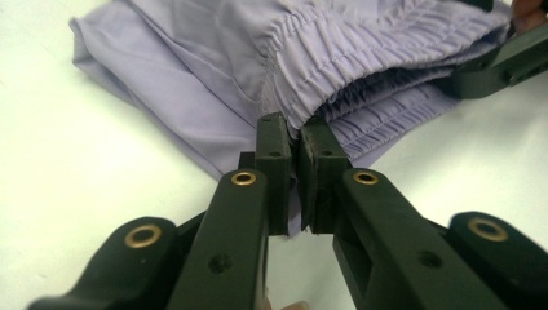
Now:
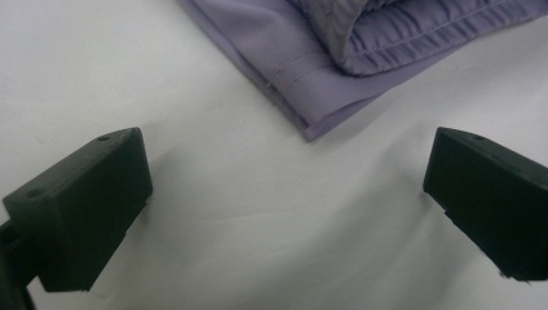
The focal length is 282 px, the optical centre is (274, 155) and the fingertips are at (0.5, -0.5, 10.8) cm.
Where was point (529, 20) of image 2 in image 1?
[439, 115]
